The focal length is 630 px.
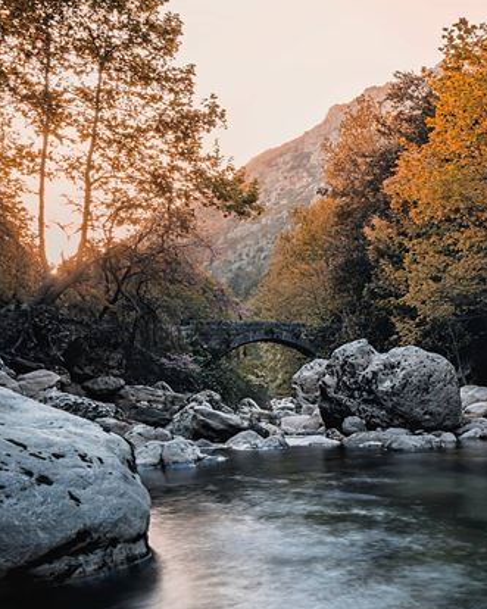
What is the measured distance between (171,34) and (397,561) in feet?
72.0

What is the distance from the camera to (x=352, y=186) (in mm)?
38022

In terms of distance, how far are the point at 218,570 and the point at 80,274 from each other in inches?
690

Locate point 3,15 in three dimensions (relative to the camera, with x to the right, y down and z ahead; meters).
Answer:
(-7.90, -9.47, 22.04)

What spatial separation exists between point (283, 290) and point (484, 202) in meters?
31.7

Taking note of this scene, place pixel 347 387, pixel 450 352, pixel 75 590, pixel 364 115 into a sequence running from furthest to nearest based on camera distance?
1. pixel 364 115
2. pixel 450 352
3. pixel 347 387
4. pixel 75 590

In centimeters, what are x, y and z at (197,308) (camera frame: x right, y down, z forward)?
(-195, 19, 2730)

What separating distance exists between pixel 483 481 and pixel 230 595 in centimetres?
649

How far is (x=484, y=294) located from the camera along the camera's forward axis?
2468 cm

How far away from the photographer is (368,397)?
60.0 ft

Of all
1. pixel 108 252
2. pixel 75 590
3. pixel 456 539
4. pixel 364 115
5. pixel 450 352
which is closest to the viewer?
pixel 75 590

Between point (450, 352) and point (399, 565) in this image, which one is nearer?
point (399, 565)

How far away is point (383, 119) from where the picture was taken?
3778 cm

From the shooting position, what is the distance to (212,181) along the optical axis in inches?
906

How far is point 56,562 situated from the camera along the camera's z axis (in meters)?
4.83

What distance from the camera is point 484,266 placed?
77.0ft

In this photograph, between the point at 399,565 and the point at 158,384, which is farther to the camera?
the point at 158,384

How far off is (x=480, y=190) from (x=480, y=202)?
40cm

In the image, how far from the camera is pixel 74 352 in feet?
70.6

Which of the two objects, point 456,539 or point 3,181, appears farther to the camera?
point 3,181

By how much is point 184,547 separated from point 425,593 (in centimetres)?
255

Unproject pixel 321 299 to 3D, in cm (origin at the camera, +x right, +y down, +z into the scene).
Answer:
(530, -30, 4287)

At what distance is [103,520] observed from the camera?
5.23 metres
